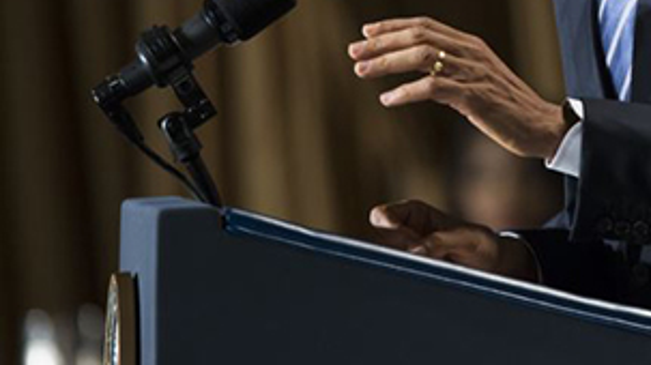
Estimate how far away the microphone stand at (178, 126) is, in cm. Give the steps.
Endpoints: (93, 89), (221, 206)
True span ≈ 16.5 cm
Span in the image = √((221 - 93)² + (206 - 89)²) = 173 px
Focal length ≈ 9410 px
Depth = focal length × true span / span in the image = 9410 × 16.5 / 173 = 897.5 cm
